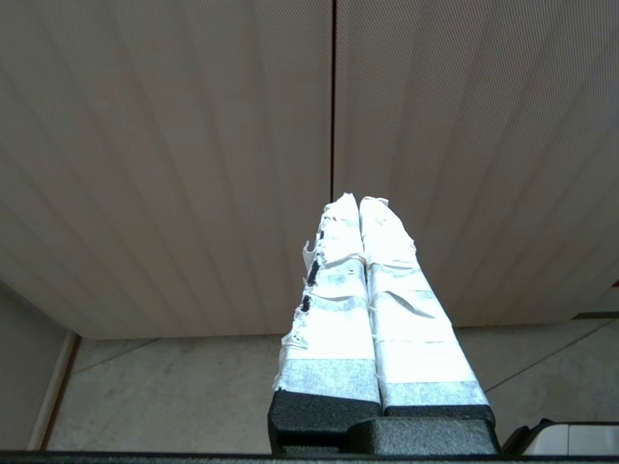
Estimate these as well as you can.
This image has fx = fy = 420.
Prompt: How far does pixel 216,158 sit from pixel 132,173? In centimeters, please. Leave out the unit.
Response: 8.2

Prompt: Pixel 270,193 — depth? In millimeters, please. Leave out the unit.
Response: 417

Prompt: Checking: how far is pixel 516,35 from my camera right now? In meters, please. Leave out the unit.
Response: 0.284

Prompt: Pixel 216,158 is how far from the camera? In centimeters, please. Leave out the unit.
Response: 37.6

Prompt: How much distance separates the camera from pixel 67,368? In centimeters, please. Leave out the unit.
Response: 73.7

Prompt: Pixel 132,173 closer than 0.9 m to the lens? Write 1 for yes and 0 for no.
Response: 1

